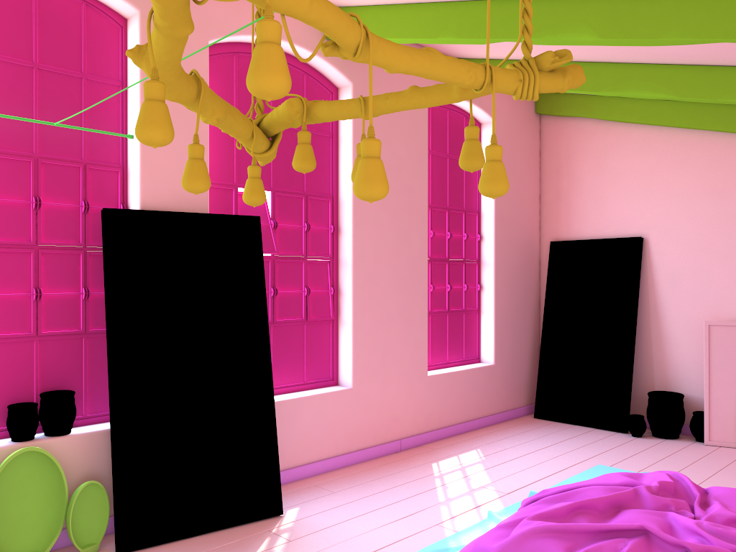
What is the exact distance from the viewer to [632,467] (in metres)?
5.81

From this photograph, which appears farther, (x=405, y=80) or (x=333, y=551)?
(x=405, y=80)

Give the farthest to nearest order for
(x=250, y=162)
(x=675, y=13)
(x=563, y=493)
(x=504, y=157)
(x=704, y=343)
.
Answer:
(x=504, y=157) > (x=704, y=343) > (x=250, y=162) > (x=563, y=493) > (x=675, y=13)

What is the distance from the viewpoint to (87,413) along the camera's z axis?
442 centimetres

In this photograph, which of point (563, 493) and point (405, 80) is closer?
point (563, 493)

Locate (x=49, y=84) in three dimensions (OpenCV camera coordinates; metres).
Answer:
(-2.12, -1.32, 4.23)

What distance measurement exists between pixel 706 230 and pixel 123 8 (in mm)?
6031

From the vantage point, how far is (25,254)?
4.13 meters

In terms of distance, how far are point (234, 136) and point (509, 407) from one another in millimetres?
6006

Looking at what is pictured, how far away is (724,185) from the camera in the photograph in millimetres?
6739

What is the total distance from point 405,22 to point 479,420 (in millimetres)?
4397

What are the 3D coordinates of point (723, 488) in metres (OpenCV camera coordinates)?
(2.23, 1.29, 4.01)

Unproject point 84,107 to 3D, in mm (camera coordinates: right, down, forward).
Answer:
(-1952, -1211, 4388)

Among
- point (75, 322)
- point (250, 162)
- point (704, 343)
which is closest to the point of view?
point (75, 322)

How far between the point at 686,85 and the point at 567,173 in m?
2.77

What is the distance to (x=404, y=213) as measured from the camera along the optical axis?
21.0ft

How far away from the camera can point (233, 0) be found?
1.44 metres

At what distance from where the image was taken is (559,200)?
8.09 meters

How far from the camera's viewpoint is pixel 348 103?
2.60m

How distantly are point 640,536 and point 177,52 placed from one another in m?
3.00

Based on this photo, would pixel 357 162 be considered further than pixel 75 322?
No

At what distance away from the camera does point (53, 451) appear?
4056 mm

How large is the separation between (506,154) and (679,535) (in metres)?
5.21
